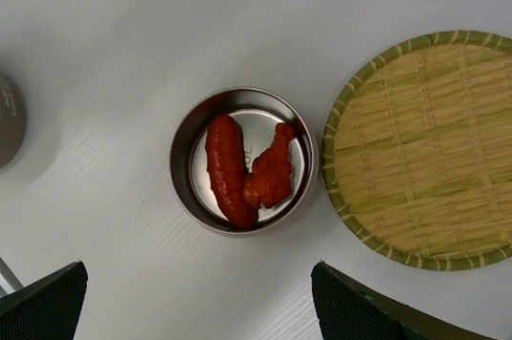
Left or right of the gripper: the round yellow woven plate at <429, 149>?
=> Hmm, right.
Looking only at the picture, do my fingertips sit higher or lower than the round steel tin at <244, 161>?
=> The fingertips are lower in the picture.
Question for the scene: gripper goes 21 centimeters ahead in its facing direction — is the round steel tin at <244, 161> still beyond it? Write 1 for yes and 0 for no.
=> 0
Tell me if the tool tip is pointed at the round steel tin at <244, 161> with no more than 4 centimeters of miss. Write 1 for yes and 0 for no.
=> 0
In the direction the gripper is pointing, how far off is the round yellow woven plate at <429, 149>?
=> Close to 14.9 centimeters.
